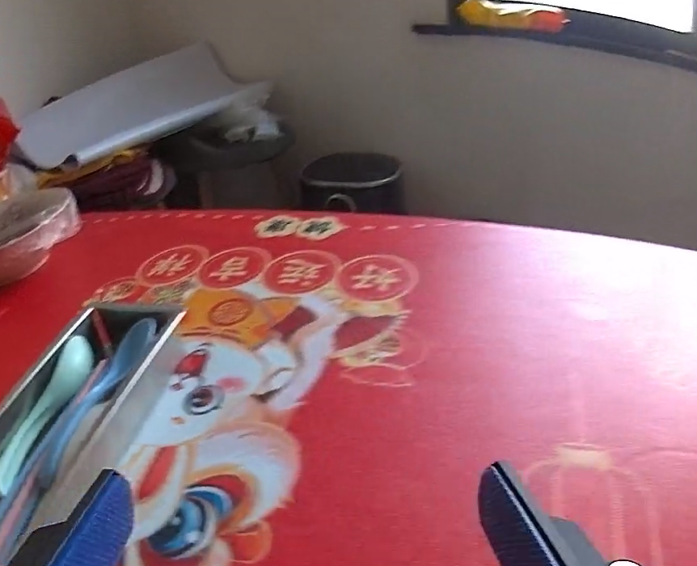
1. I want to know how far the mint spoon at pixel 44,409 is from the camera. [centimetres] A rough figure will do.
I'd estimate 30 centimetres.
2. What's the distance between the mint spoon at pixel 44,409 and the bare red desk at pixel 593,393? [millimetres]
About 391 millimetres, straight-line.
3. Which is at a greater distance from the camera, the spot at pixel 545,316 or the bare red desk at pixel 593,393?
My answer is the spot at pixel 545,316.
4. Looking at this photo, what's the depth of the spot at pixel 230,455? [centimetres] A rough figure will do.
Close to 29 centimetres.
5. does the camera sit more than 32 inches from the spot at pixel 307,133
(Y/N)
Y.
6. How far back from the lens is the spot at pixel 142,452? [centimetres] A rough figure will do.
29 centimetres.
